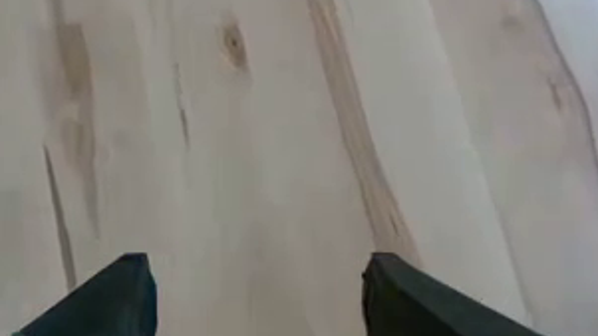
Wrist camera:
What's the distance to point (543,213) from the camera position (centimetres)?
28.6 centimeters
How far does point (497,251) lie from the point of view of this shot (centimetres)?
27.7 centimeters
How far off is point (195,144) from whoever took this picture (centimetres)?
25.7 centimeters
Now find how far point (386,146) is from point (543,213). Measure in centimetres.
7.2 centimeters
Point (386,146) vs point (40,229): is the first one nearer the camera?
No
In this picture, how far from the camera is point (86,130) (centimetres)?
24.7 centimeters
